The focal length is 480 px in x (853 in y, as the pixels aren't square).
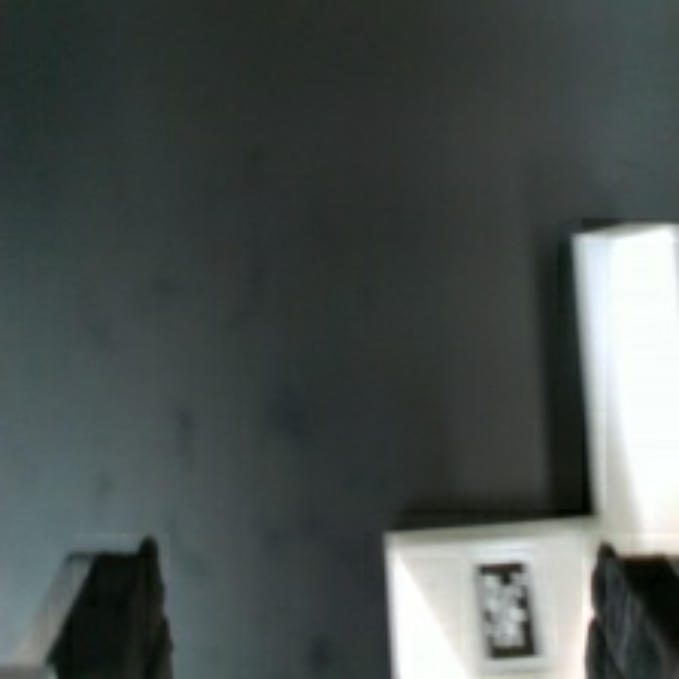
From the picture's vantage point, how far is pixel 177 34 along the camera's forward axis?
19.2 cm

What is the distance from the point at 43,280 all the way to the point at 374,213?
138 millimetres

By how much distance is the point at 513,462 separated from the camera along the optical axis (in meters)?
0.200

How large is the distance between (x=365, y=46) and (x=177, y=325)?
0.328ft

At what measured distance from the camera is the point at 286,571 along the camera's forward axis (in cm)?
20.5

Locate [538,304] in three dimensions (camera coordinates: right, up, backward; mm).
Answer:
(79, 7, -196)

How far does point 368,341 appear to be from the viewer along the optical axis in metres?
0.198

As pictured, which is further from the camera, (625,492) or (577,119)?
(577,119)

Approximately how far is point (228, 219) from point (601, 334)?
14.3 cm

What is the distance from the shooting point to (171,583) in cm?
20.6

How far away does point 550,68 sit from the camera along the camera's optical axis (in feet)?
0.626

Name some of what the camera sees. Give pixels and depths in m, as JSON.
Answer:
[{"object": "white strip", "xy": [622, 365], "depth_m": 0.168}, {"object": "white tagged block", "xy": [501, 592], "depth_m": 0.187}]

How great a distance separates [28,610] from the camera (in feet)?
0.683

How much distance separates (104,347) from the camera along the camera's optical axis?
0.200 metres

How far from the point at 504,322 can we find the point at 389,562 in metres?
0.074

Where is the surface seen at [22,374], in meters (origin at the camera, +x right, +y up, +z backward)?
(-0.135, -0.010, -0.202)

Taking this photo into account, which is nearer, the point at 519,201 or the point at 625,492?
the point at 625,492
